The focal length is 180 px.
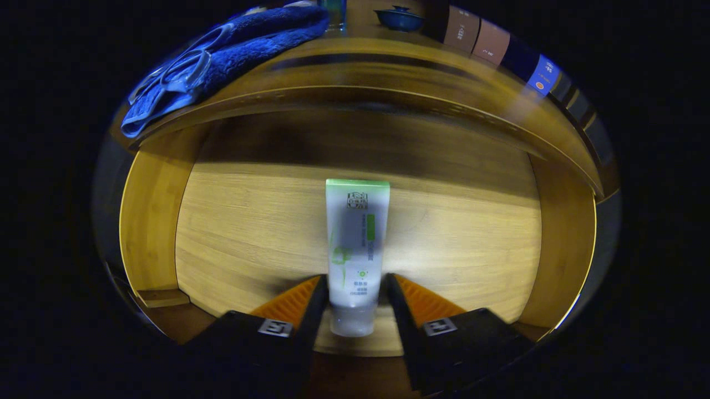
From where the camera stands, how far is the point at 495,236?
15.2 cm

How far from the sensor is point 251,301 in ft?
0.466

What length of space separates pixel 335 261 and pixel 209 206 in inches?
6.62

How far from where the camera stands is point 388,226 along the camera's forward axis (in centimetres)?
15.6

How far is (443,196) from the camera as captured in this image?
0.526 feet

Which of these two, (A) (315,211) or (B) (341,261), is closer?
(B) (341,261)

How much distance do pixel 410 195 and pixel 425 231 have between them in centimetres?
4.1

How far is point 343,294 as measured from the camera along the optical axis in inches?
4.77

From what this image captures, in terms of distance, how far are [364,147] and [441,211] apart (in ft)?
0.336

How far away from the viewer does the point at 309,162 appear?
0.167m

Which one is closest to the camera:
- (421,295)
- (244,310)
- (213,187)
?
(421,295)

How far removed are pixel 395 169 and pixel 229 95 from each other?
14.9cm

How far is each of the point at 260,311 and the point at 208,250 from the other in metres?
0.140

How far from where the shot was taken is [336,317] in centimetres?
12.2

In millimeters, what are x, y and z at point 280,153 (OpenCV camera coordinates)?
(-81, -64, 169)

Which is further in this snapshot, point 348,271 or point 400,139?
point 400,139

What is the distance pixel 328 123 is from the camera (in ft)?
0.573

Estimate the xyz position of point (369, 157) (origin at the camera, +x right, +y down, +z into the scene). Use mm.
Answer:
(10, -54, 167)

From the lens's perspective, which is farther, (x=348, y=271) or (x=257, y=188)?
(x=257, y=188)

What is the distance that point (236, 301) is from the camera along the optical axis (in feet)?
0.462

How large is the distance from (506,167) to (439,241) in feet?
0.482

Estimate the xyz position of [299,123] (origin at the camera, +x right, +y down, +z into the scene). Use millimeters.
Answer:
(-66, -106, 175)

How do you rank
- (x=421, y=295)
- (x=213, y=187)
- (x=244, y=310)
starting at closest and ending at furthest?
1. (x=421, y=295)
2. (x=244, y=310)
3. (x=213, y=187)
